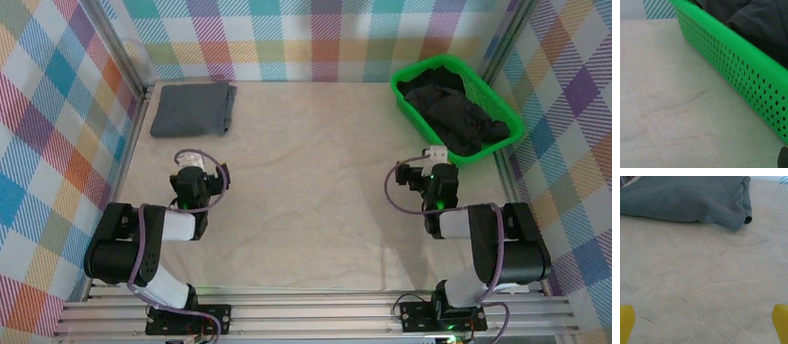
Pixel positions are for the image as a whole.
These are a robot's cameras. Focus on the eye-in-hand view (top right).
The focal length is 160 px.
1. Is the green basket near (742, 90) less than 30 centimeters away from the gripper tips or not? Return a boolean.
True
